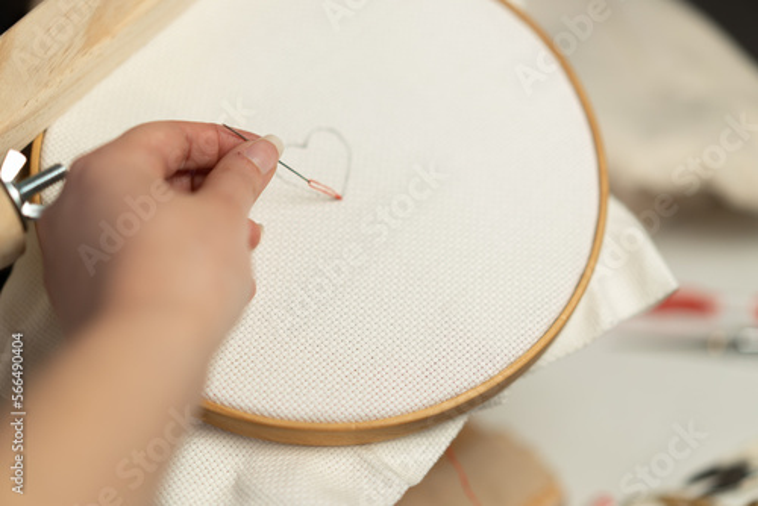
1. Tell me the distance between the camera and the sewing needle. (Unit: inches) Roughly is fine. Answer in JSON.
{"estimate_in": 15}
2. How far does the sewing needle extend at its longest in inches? Roughly is fine. Answer in JSON.
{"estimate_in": 2}
